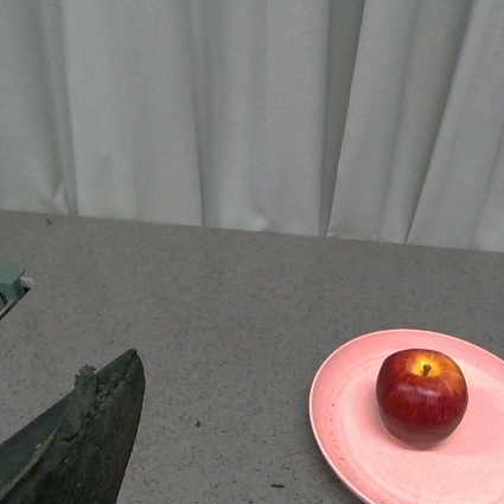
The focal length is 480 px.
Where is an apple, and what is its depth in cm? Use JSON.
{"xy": [421, 389], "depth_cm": 38.6}
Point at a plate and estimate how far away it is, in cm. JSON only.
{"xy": [485, 484], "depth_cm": 39.4}
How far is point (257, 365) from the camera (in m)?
0.50
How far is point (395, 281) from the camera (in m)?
0.66
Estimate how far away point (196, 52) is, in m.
0.63
